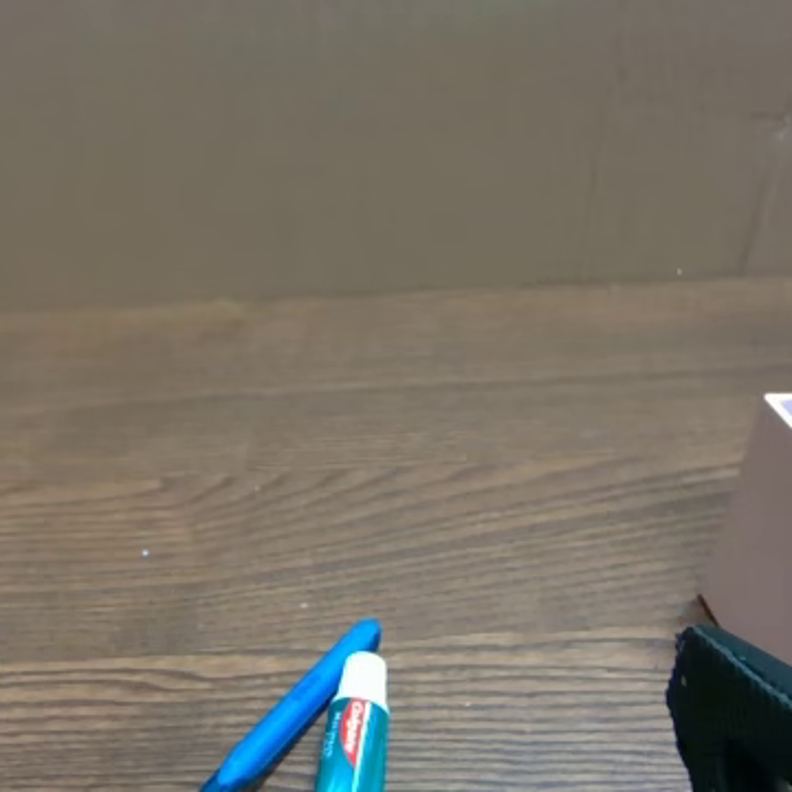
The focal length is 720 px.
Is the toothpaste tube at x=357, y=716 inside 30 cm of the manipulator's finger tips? yes
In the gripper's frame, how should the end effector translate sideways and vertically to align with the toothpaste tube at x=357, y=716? right: 1.1 cm, down: 13.3 cm
